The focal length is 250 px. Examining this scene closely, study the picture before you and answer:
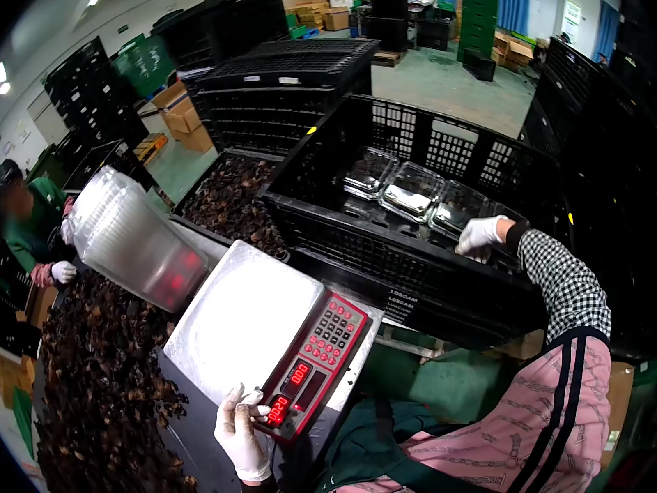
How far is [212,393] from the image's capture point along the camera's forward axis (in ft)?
1.14

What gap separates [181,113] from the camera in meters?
1.72

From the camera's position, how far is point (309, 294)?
1.402 ft

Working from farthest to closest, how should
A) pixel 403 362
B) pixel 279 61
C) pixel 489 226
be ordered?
pixel 403 362 > pixel 279 61 > pixel 489 226

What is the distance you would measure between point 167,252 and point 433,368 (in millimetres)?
1213

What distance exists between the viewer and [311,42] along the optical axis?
2.362ft

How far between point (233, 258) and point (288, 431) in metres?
0.35

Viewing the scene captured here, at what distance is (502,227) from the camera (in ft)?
1.21

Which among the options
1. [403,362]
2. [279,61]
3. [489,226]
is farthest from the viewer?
[403,362]

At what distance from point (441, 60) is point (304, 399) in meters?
4.18

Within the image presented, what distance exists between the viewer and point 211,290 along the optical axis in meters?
0.44

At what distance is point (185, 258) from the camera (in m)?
0.53

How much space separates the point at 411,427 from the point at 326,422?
0.16m

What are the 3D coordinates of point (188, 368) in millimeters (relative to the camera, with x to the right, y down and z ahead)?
(-257, 225, 373)

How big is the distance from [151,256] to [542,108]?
153.4 centimetres

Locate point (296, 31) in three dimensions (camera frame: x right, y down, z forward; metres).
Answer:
(-0.573, -3.687, 3.122)

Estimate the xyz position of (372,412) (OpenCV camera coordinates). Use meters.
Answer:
(0.086, 0.335, 0.422)

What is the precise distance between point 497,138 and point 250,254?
2.013ft

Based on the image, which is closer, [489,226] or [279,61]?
[489,226]

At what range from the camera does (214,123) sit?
822mm

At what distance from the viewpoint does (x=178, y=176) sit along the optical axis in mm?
1941
